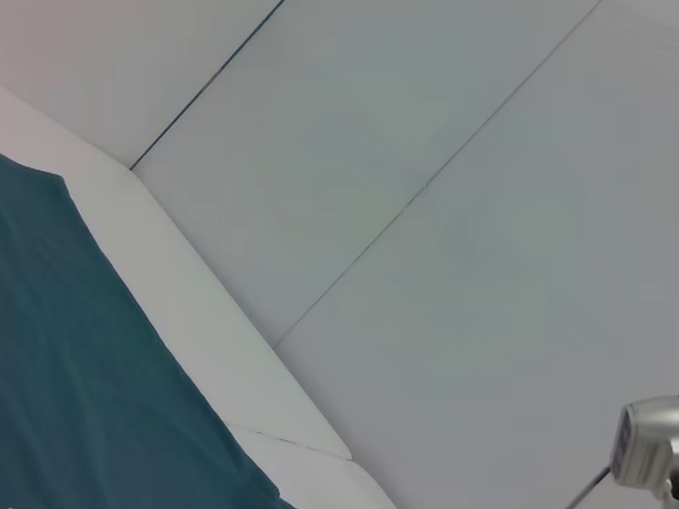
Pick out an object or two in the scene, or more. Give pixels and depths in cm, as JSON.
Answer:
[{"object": "shirt", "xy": [42, 399], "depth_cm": 47.7}]

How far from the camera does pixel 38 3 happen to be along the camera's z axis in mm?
961

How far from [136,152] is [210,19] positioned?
0.218m

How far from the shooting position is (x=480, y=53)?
100.9 cm

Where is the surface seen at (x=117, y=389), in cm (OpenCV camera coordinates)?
(-15.2, 9.3, 56.5)

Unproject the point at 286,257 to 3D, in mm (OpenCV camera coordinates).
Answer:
(-68, 4, 1050)

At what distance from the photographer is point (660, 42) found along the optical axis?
3.013 ft

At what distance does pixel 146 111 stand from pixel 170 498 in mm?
751

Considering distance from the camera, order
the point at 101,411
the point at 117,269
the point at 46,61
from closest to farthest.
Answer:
1. the point at 101,411
2. the point at 117,269
3. the point at 46,61

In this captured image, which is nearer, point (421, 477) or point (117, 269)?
point (117, 269)

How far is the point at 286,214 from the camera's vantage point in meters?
1.068

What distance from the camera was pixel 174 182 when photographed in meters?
1.160

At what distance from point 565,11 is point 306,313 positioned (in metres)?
0.473

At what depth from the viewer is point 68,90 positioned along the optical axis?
105.2 cm

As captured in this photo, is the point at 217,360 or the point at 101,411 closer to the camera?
the point at 101,411

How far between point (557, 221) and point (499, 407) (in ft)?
0.703

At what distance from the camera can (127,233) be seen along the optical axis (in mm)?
911

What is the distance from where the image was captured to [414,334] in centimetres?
94.6
